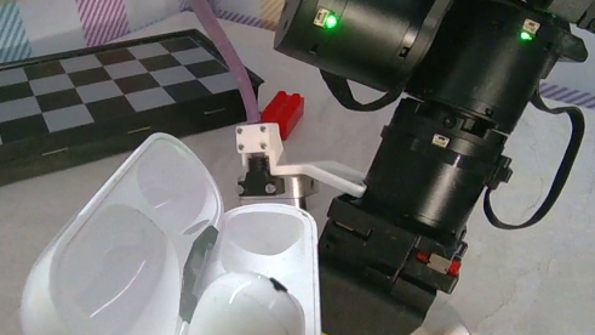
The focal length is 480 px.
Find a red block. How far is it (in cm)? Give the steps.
Location: (284, 112)
Edges: (270, 102), (297, 121)
Apparent size = sqrt((297 - 270)**2 + (121 - 102)**2) = 33 px
Actual size ~ 3.5 cm
Depth = focal length * actual size / apparent size = 480 * 3.5 / 33 = 50.9 cm
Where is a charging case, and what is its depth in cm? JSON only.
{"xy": [114, 288], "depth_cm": 6.1}
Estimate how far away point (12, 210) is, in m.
0.400
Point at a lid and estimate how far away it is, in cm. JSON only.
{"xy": [127, 260], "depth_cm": 6.7}
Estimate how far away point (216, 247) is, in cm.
8.9
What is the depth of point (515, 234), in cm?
37.9
